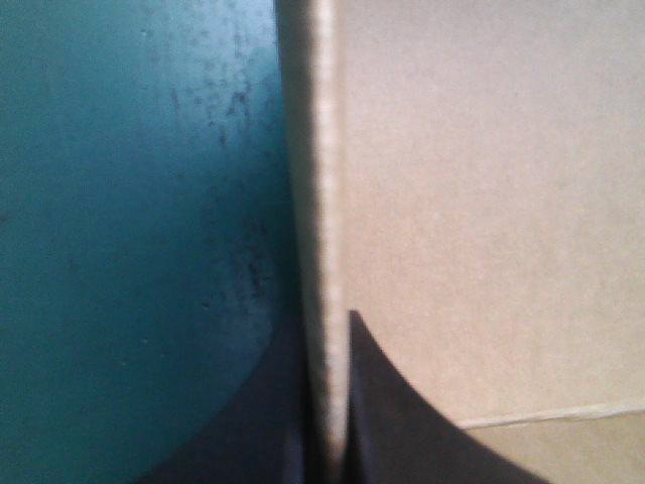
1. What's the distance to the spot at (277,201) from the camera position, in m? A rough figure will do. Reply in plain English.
Around 0.22 meters.
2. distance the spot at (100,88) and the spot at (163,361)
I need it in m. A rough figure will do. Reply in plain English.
Around 0.12 meters, point to point.
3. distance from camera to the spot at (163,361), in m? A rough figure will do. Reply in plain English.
I'd say 0.22 meters.
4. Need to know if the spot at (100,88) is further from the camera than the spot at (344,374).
yes
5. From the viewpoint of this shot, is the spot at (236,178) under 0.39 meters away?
yes
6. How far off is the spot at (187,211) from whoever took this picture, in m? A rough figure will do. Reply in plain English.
Estimated at 0.21 meters.
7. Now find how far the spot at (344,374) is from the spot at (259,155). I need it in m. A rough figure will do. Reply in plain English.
~0.14 meters
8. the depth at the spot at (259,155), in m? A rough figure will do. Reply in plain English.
It's roughly 0.21 meters from the lens.
